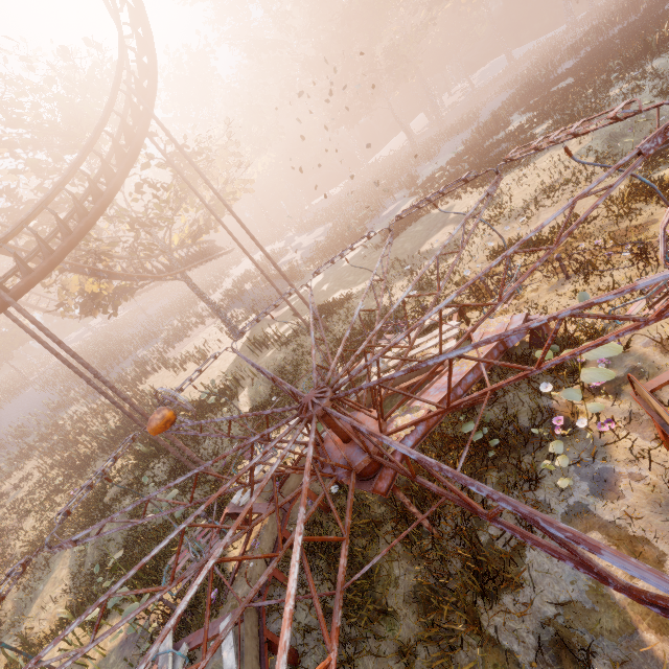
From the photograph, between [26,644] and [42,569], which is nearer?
[26,644]

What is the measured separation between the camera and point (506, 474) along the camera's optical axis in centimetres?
557

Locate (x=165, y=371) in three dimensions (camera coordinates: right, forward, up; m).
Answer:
(-14.42, 28.56, -3.17)

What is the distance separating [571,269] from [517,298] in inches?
56.8

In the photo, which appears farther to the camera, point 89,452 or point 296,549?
point 89,452

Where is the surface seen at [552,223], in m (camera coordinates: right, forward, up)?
(7.59, 11.65, 3.88)

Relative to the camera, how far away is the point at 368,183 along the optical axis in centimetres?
5056

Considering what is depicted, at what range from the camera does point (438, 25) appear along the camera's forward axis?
2621 inches

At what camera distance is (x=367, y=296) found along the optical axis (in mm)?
16250

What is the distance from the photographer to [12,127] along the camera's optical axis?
16188mm

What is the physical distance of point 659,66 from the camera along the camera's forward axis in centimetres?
1494

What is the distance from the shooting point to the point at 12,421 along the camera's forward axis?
3403 cm

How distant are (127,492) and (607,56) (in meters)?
37.5

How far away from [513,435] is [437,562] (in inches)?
103

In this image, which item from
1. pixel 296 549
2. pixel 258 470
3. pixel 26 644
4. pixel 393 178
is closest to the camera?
pixel 296 549

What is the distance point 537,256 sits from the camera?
10.1 meters

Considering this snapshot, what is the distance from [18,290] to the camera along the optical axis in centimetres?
1016

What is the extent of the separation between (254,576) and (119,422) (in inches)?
837

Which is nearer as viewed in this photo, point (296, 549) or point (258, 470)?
point (296, 549)

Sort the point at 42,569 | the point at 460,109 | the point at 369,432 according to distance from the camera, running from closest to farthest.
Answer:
the point at 369,432 → the point at 42,569 → the point at 460,109

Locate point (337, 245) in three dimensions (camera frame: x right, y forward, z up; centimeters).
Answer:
(26, 3341, 893)

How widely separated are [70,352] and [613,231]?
15.6m

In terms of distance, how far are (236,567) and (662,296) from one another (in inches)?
405
